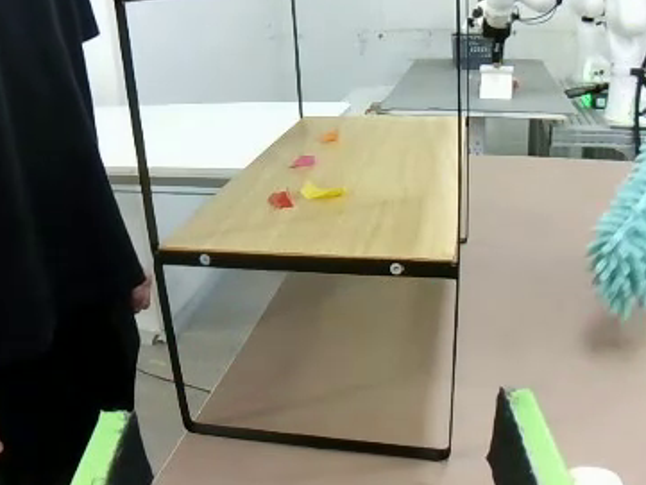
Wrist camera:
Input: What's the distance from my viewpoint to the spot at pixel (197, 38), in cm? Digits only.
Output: 244.4
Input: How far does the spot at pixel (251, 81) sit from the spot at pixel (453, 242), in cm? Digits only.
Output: 275.1
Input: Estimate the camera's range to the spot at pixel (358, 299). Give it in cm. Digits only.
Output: 67.9
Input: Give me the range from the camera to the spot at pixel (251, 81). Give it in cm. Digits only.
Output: 301.8
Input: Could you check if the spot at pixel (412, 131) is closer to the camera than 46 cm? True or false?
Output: False
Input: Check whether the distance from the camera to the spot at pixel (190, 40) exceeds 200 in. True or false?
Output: False
